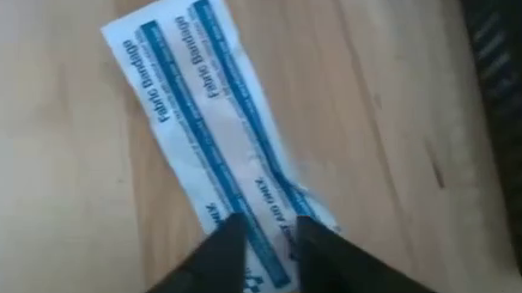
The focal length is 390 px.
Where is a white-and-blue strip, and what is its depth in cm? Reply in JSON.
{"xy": [235, 199], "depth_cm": 10.4}
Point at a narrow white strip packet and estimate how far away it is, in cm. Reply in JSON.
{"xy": [174, 41], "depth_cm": 11.1}
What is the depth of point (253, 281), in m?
0.10
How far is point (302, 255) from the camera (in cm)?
9.6
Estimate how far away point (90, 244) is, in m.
0.10
